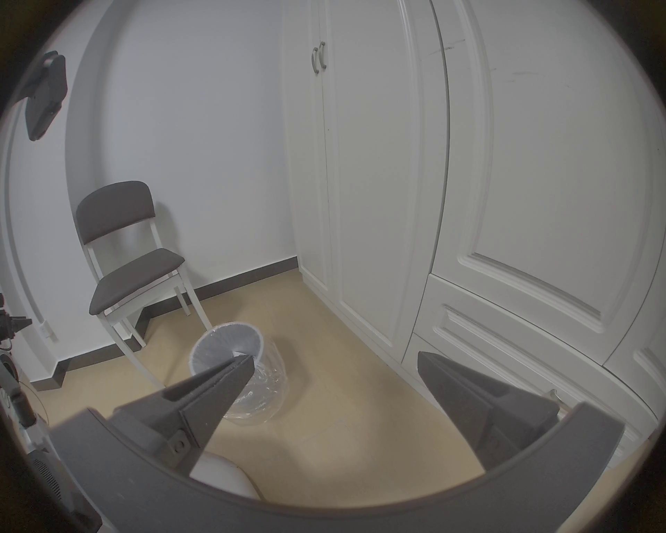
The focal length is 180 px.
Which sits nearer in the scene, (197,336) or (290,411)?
(290,411)

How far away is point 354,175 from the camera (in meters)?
0.455

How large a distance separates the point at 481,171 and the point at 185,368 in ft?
3.678

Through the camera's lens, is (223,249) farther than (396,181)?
Yes

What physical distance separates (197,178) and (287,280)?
825 millimetres

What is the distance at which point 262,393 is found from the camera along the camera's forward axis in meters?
0.370

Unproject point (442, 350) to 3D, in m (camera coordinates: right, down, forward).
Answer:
(0.263, 0.200, 0.368)

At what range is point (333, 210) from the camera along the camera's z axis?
1.947 ft

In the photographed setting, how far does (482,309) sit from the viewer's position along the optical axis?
27.0cm

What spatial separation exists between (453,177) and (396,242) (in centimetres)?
19.3

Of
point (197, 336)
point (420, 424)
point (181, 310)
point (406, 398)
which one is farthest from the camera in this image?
point (181, 310)

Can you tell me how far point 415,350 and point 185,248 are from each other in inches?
47.42

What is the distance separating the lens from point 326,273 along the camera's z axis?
794mm

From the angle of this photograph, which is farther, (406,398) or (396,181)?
(406,398)

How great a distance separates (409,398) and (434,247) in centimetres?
51.8

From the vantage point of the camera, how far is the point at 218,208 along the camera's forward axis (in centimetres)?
88.8

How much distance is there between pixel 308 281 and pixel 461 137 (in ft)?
3.165

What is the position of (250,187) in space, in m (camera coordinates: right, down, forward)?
(-0.486, -0.463, 0.942)

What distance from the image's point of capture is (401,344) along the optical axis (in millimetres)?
501

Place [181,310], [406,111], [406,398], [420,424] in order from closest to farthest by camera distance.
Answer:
[406,111]
[420,424]
[406,398]
[181,310]

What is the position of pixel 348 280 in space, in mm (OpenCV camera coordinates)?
(54, 50, 654)

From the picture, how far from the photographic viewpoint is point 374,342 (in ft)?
2.108

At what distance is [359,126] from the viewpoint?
14.85 inches
